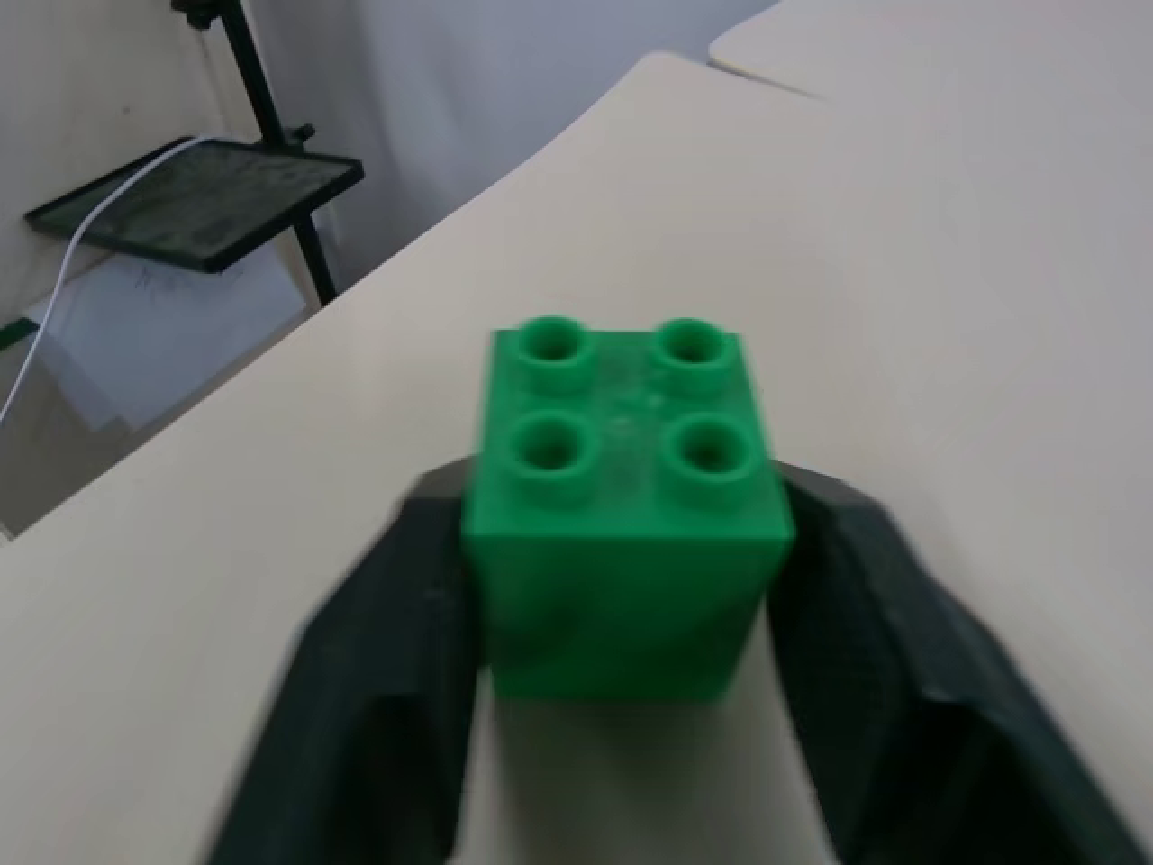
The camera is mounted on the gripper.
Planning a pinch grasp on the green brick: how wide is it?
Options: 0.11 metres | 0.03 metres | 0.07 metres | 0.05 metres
0.03 metres
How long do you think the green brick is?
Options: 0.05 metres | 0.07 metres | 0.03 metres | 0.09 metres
0.05 metres
